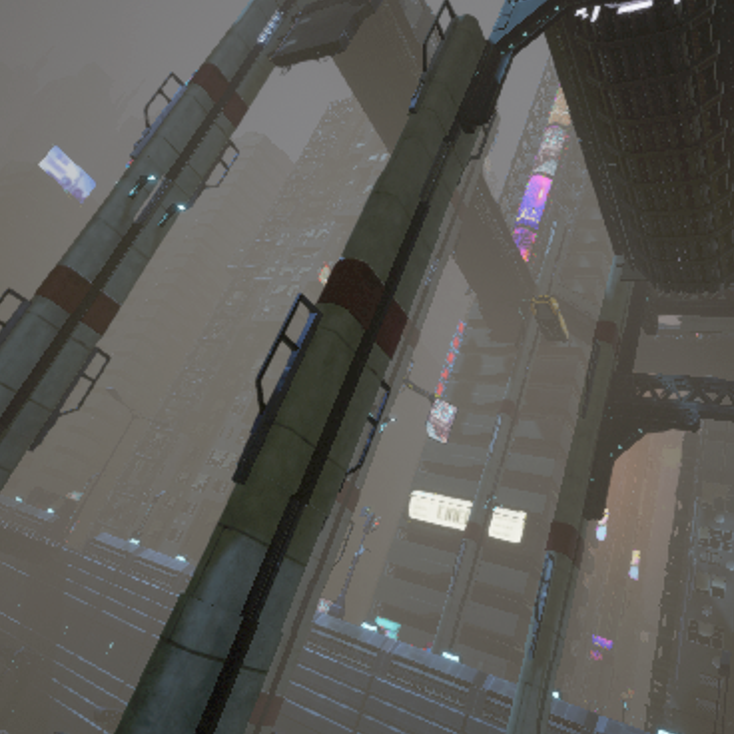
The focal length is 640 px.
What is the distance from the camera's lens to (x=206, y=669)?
1020 cm

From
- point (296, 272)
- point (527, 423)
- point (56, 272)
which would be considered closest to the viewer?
point (56, 272)

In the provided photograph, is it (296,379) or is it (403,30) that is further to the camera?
(403,30)

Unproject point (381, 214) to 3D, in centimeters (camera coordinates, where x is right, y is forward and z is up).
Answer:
(34, 1305, 321)

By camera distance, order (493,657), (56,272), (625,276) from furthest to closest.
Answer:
(493,657) → (625,276) → (56,272)

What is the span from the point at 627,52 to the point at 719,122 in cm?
370

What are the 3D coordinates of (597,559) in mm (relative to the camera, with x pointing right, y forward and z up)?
(28164, 78011, -23016)

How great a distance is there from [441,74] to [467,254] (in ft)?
114

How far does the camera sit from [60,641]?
51.3m

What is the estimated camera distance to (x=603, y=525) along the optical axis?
61.3 metres

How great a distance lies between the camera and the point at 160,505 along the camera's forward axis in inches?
2927

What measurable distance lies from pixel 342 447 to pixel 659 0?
1320cm

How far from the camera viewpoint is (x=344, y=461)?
12541 millimetres

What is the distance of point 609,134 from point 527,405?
38.3 meters

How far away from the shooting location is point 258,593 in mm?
11045

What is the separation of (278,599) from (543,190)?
213 feet

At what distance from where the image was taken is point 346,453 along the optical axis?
41.3 ft

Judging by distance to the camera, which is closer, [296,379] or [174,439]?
[296,379]

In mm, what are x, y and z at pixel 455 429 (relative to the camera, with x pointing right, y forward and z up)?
(8077, 57146, -5374)

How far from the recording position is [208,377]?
259 feet

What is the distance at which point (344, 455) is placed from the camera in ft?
41.1

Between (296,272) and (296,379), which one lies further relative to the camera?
(296,272)

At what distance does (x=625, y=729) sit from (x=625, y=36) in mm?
30746
